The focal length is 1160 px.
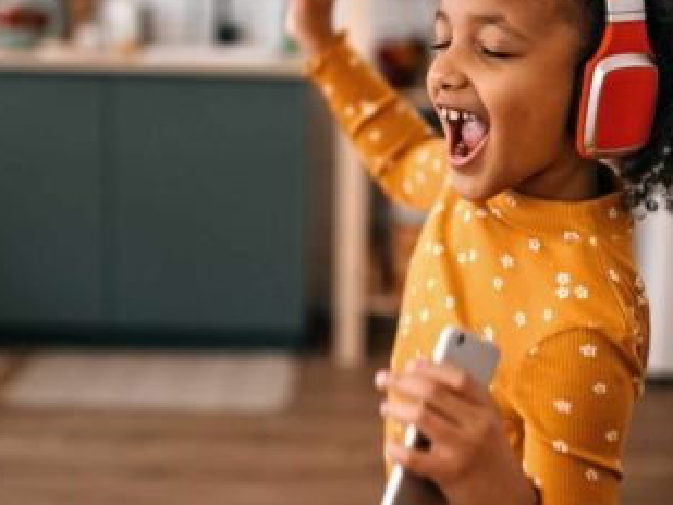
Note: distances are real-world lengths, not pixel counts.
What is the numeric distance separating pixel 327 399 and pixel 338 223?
26.6 inches

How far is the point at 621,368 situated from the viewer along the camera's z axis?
83 centimetres

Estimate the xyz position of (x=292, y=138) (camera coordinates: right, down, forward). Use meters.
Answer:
(-0.13, -0.35, 3.57)

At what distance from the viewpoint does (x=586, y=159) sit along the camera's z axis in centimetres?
93

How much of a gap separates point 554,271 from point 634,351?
85 mm

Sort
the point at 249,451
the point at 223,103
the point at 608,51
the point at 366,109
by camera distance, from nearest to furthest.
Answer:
the point at 608,51, the point at 366,109, the point at 249,451, the point at 223,103

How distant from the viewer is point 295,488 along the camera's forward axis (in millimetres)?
2729

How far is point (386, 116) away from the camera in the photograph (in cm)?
126

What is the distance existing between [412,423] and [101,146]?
3.07 meters

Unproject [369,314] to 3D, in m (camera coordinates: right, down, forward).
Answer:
(0.11, 0.21, 4.02)

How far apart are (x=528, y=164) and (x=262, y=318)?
2.85 meters

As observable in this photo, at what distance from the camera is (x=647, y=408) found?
3.30 metres

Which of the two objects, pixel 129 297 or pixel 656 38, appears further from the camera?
pixel 129 297

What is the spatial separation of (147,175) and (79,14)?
80cm

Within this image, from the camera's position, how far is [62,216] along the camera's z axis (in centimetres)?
364

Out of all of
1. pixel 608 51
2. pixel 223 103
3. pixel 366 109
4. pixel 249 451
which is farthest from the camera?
pixel 223 103

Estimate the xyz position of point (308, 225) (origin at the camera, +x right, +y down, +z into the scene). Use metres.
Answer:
(-0.09, -0.09, 3.76)

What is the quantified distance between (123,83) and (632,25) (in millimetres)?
2887

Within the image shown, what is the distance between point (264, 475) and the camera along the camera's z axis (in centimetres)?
280

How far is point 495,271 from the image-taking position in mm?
929

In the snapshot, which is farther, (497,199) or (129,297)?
(129,297)

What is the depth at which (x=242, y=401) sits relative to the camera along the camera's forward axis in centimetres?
329

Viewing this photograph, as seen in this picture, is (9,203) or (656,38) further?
(9,203)
